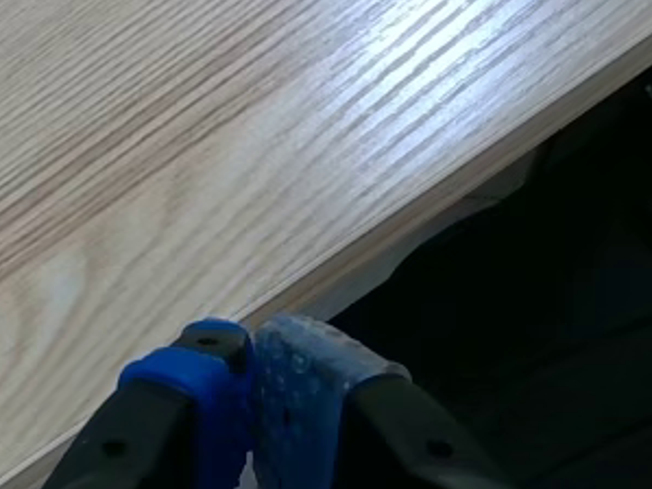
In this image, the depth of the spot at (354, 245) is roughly 16.7 cm.
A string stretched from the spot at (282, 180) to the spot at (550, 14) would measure 6.0 cm.
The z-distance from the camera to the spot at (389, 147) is 17.2 cm.
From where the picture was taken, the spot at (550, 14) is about 17.8 cm away.
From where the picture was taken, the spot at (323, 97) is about 17.8 cm away.
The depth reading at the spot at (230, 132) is 17.8 cm.
